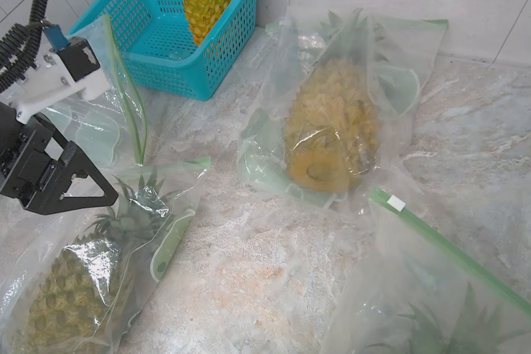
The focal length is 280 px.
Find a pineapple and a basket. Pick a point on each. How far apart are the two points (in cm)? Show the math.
Pineapple: at (83, 298), depth ≈ 31.6 cm
Basket: at (175, 66), depth ≈ 42.8 cm
Offset across the image ≈ 30.5 cm
Depth offset = 42.8 − 31.6 = 11.2 cm
Straight-line distance = √(offset across the image² + depth offset²) = √(30.5² + 11.2²) = 32.5 cm
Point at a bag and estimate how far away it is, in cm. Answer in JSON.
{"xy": [329, 125], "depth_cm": 29.3}
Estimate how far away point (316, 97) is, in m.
0.314
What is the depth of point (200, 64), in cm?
44.5
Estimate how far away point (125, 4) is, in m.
0.621
